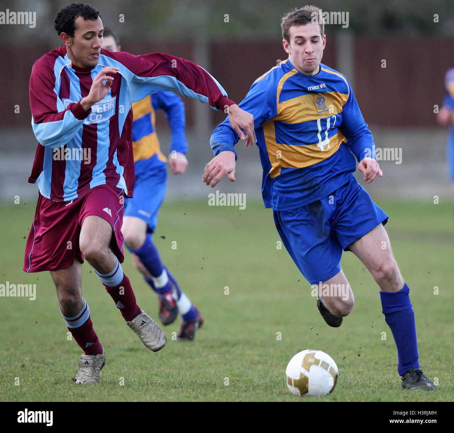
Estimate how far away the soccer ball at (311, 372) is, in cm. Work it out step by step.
Endpoints: (285, 372), (338, 372)
Physical size ≈ 31.6 cm
Apparent size = 338 - 285 = 53 px
Focal length ≈ 1290 px
Depth = focal length × physical size / apparent size = 1290 × 31.6 / 53 = 769.1 cm
